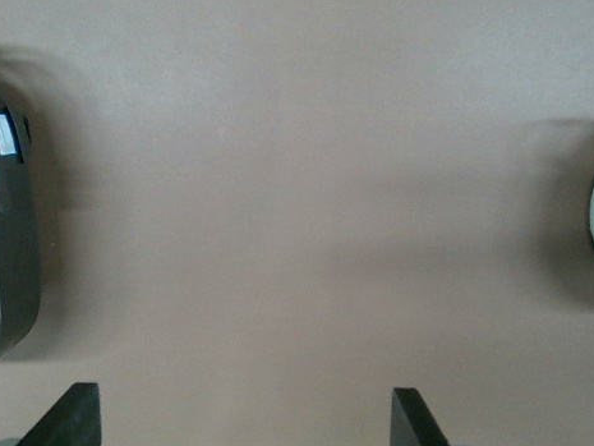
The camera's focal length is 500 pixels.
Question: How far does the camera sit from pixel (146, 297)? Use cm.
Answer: 65.5 centimeters

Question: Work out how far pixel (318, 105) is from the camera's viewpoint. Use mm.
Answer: 613 millimeters

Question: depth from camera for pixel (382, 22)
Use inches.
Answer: 23.5 inches

